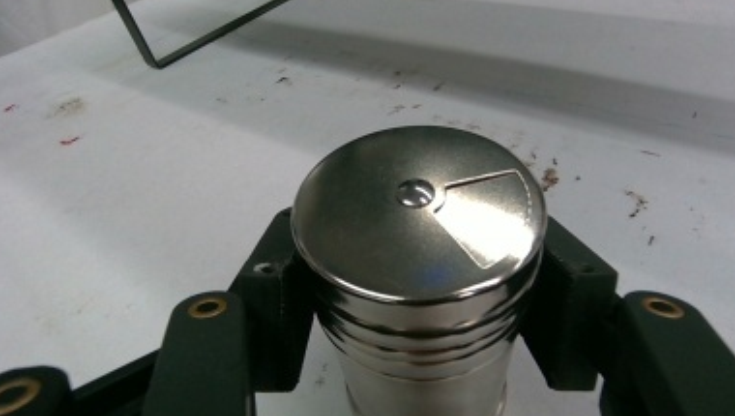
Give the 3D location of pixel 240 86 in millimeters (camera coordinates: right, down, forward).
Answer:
(-84, -81, 280)

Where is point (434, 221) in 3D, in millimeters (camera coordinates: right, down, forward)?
(11, 2, 66)

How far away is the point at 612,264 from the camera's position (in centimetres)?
14.5

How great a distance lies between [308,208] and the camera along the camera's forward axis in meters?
0.072

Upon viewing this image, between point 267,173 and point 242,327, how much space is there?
0.154 meters

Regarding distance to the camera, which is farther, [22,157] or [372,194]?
[22,157]

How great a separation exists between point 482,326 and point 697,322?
3.1 cm

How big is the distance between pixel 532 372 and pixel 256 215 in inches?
4.96

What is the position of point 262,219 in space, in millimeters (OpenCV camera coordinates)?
(-46, 5, 186)

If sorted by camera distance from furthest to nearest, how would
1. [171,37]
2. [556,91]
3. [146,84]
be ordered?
[171,37]
[146,84]
[556,91]

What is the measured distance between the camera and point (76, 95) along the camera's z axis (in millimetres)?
307

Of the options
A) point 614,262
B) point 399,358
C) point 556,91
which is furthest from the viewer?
point 556,91

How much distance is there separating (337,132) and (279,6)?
223 mm

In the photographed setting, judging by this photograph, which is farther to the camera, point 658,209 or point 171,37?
point 171,37

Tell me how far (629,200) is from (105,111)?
12.19 inches

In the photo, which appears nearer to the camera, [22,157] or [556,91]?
[556,91]

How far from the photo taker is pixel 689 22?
25.6cm

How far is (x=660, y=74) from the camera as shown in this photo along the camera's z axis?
22.1 centimetres

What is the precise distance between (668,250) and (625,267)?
0.057ft

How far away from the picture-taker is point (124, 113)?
277 mm

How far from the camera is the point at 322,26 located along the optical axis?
1.101 feet

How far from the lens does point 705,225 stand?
151mm

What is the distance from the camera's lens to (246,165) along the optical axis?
216 mm
